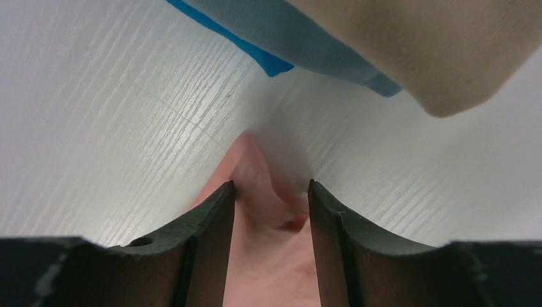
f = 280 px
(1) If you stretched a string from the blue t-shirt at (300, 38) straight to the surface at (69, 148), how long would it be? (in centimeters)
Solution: Roughly 13.8 centimeters.
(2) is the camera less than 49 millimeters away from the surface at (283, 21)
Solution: no
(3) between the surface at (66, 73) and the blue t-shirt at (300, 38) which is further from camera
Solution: The surface at (66, 73) is the more distant one.
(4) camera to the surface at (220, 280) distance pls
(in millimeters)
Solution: About 106 millimeters from the camera.
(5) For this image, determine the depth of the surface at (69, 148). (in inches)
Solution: 5.9 inches, roughly.
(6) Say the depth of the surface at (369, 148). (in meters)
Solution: Roughly 0.145 meters.
